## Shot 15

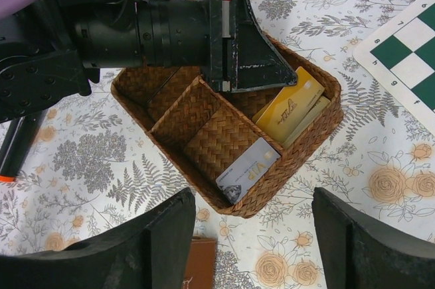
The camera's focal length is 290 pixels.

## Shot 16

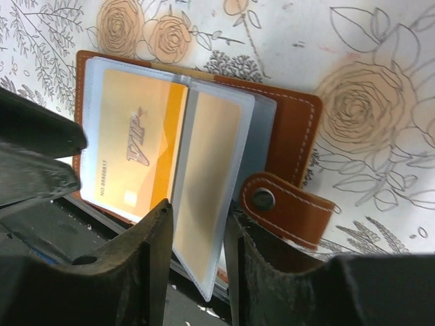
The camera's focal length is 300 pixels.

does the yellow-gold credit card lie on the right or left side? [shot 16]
Left.

